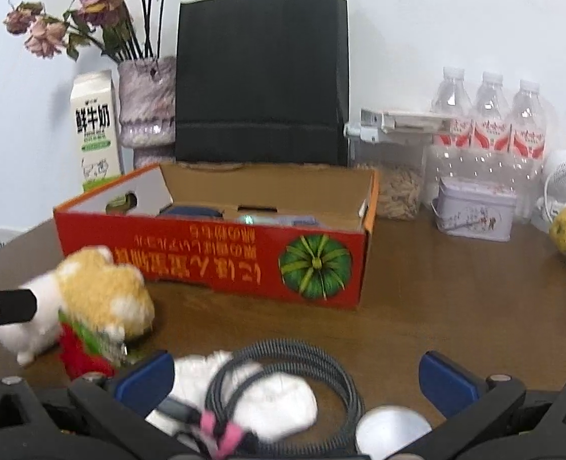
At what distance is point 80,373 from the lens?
18.4cm

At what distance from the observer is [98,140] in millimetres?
555

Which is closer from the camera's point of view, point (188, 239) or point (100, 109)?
point (188, 239)

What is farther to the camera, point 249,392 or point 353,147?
point 353,147

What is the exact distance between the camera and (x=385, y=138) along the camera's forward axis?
1.476ft

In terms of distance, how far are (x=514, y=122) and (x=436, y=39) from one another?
173 millimetres

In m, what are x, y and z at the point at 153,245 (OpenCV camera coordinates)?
(-0.118, 0.012, 0.327)

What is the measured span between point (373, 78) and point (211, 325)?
17.98 inches

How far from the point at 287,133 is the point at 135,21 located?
0.375 m

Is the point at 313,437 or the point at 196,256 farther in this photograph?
the point at 196,256

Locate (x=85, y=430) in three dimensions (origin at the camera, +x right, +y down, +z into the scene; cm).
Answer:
(-4.9, 4.7, 7.2)

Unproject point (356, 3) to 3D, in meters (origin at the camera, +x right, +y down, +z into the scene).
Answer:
(0.111, -0.363, 0.511)

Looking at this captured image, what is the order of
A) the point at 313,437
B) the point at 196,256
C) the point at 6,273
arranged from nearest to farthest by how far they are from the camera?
the point at 313,437 → the point at 196,256 → the point at 6,273

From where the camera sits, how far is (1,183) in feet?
2.987

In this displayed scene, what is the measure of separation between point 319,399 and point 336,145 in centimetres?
35.2

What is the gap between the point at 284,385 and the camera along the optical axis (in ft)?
0.679

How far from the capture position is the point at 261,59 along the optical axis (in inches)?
19.05

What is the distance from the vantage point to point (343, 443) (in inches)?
6.58

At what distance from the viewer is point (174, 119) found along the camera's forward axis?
0.566 meters

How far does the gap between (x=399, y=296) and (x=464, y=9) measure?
46.4cm

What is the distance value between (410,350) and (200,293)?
0.186 m

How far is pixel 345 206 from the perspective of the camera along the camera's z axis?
1.642 feet

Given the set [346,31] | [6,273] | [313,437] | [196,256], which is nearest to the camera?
[313,437]
